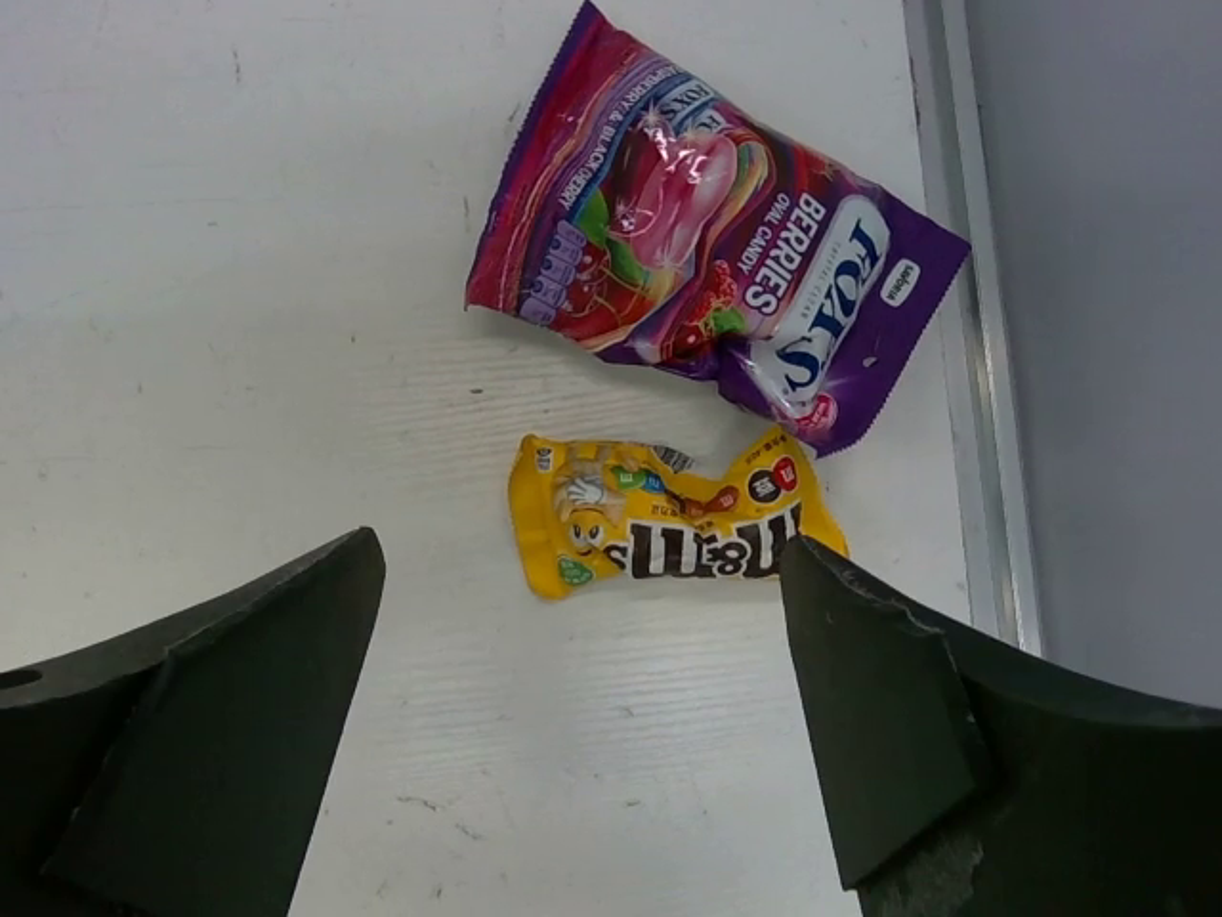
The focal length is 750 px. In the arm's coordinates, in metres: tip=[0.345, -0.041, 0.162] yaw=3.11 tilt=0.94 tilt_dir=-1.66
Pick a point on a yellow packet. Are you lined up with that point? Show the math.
Yellow packet: at (669, 518)
Going straight down, the gripper lands at: (570, 532)
Gap right in the image ≈ 0.034 m
Gap up in the image ≈ 0.005 m
Image right, in the arm's axes = (cos(yaw), sin(yaw)) = (cos(3.11), sin(3.11)) = (-1.000, 0.032)
Image up, in the arm's axes = (-sin(yaw), cos(yaw)) = (-0.032, -1.000)
Move = gap right × image right + gap up × image up = 0.034 × (-1.000, 0.032) + 0.005 × (-0.032, -1.000) = (-0.034, -0.004) m
Goal = tip + move = (0.345, -0.041) + (-0.034, -0.004) = (0.311, -0.045) m
Length of the move = √((-0.034)² + (-0.004)²) = 0.034 m
Lined up (within 0.02 m)? 0.034 ≥ 0.02, so no
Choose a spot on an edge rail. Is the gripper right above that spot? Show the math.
Edge rail: at (974, 384)
Going straight down, the gripper lands at: (570, 532)
Gap right in the image ≈ 0.172 m
Gap up in the image ≈ 0.061 m
Image right, in the arm's axes = (cos(yaw), sin(yaw)) = (cos(3.11), sin(3.11)) = (-1.000, 0.032)
Image up, in the arm's axes = (-sin(yaw), cos(yaw)) = (-0.032, -1.000)
Move = gap right × image right + gap up × image up = 0.172 × (-1.000, 0.032) + 0.061 × (-0.032, -1.000) = (-0.174, -0.055) m
Goal = tip + move = (0.345, -0.041) + (-0.174, -0.055) = (0.171, -0.096) m
Length of the move = √((-0.174)² + (-0.055)²) = 0.182 m
Lined up (within 0.02 m)? 0.182 ≥ 0.02, so no
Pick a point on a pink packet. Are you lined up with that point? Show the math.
Pink packet: at (707, 241)
Going straight down, the gripper lands at: (570, 532)
Gap right in the image ≈ 0.046 m
Gap up in the image ≈ 0.099 m
Image right, in the arm's axes = (cos(yaw), sin(yaw)) = (cos(3.11), sin(3.11)) = (-1.000, 0.032)
Image up, in the arm's axes = (-sin(yaw), cos(yaw)) = (-0.032, -1.000)
Move = gap right × image right + gap up × image up = 0.046 × (-1.000, 0.032) + 0.099 × (-0.032, -1.000) = (-0.049, -0.098) m
Goal = tip + move = (0.345, -0.041) + (-0.049, -0.098) = (0.296, -0.139) m
Length of the move = √((-0.049)² + (-0.098)²) = 0.110 m
Lined up (within 0.02 m)? 0.110 ≥ 0.02, so no
